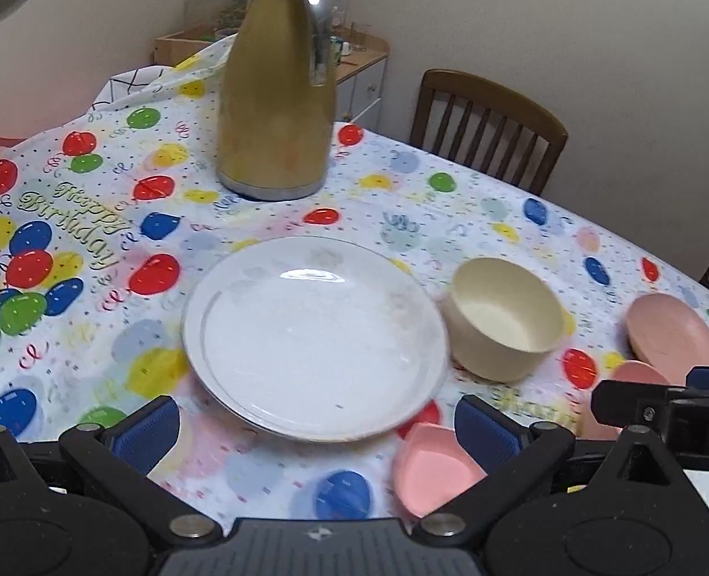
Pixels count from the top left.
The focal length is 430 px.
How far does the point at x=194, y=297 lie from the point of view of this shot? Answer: 320 millimeters
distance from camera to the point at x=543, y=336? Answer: 365 millimeters
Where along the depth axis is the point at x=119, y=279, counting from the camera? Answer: 340 millimeters
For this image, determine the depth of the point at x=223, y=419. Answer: 278 millimeters
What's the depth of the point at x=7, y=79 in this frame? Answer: 422 millimeters
